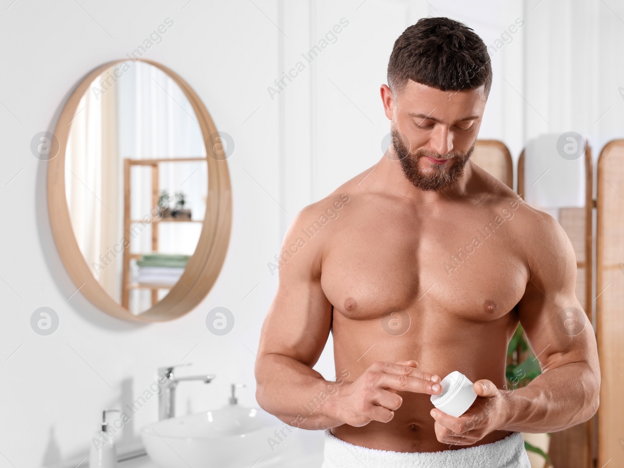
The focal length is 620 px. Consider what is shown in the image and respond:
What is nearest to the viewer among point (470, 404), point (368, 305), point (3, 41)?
point (470, 404)

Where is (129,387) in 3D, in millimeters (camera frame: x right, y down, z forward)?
(-545, 457, 1838)

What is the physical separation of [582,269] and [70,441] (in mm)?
2029

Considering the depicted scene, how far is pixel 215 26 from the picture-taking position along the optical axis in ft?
6.71

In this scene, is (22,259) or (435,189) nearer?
(435,189)

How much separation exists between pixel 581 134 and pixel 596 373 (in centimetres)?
174

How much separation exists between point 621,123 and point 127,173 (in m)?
1.93

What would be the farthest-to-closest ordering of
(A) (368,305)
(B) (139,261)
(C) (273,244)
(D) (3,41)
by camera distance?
1. (C) (273,244)
2. (B) (139,261)
3. (D) (3,41)
4. (A) (368,305)

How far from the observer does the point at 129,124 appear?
1.86m

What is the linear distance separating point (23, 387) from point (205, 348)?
2.01ft

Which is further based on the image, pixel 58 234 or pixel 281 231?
pixel 281 231

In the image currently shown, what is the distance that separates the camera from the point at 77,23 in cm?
168

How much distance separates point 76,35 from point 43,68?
0.14m

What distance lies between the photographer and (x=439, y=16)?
2.85 metres

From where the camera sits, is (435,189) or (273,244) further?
(273,244)

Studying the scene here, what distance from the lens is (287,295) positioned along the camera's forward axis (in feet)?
3.92

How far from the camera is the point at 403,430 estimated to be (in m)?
1.12

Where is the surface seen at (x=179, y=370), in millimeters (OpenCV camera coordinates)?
(-422, 436, 1959)

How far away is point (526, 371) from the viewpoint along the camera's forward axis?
8.16ft

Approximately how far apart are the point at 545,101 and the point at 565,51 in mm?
261

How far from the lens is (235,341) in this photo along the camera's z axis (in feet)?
7.06

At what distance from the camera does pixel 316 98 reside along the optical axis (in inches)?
92.1

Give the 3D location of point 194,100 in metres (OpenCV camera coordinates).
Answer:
(-0.38, -0.43, 1.99)
